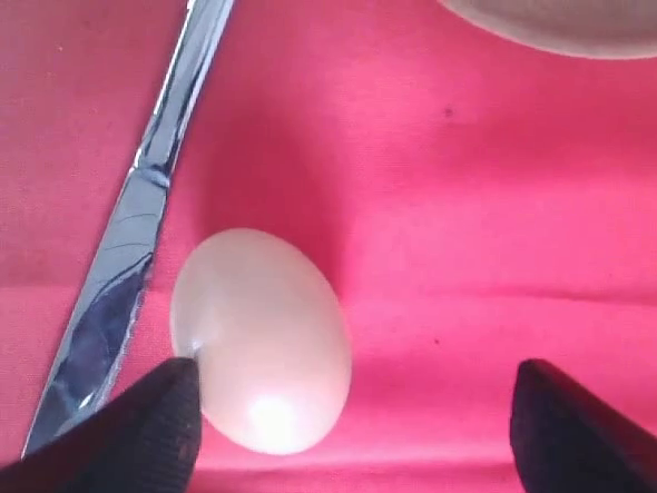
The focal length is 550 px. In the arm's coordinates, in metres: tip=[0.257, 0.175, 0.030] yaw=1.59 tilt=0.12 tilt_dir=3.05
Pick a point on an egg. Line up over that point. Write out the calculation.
Egg: pixel (261, 341)
Going straight down, the gripper lands at: (357, 352)
Error right in the picture ≈ -0.023 m
Error up in the picture ≈ 0.008 m
Picture right, in the arm's axes = (cos(yaw), sin(yaw)) = (cos(1.59), sin(1.59)) = (-0.019, 1.000)
Picture up, in the arm's axes = (-sin(yaw), cos(yaw)) = (-1.000, -0.019)
Move = error right * picture right + error up * picture up = -0.023 * (-0.019, 1.000) + 0.008 * (-1.000, -0.019) = (-0.008, -0.023) m
New position = tip + move = (0.257, 0.175) + (-0.008, -0.023) = (0.249, 0.152) m
Distance to move = sqrt((-0.008)^2 + (-0.023)^2) = 0.024 m
Lined up already (within 0.02 m)? 0.024 >= 0.02, so no
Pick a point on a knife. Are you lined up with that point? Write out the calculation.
Knife: pixel (134, 234)
Going straight down, the gripper lands at: (357, 352)
Error right in the picture ≈ -0.062 m
Error up in the picture ≈ 0.026 m
Picture right, in the arm's axes = (cos(yaw), sin(yaw)) = (cos(1.59), sin(1.59)) = (-0.019, 1.000)
Picture up, in the arm's axes = (-sin(yaw), cos(yaw)) = (-1.000, -0.019)
Move = error right * picture right + error up * picture up = -0.062 * (-0.019, 1.000) + 0.026 * (-1.000, -0.019) = (-0.025, -0.062) m
New position = tip + move = (0.257, 0.175) + (-0.025, -0.062) = (0.232, 0.113) m
Distance to move = sqrt((-0.025)^2 + (-0.062)^2) = 0.067 m
Lined up (within 0.02 m)? 0.067 >= 0.02, so no
